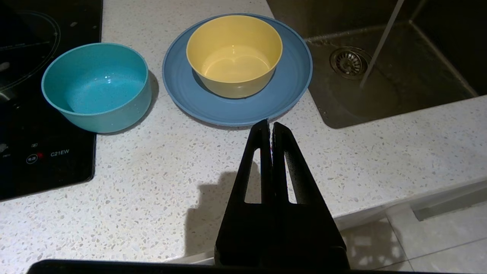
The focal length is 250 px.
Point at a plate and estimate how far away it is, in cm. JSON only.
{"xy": [222, 111], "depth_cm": 33.4}
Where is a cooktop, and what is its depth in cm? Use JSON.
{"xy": [48, 26], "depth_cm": 41.8}
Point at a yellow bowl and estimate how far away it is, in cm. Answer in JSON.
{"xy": [234, 48], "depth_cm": 37.9}
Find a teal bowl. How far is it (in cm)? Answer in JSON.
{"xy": [95, 84], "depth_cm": 34.5}
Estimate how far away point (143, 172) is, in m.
0.30
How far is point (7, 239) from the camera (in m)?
0.26
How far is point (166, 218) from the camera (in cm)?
27.2
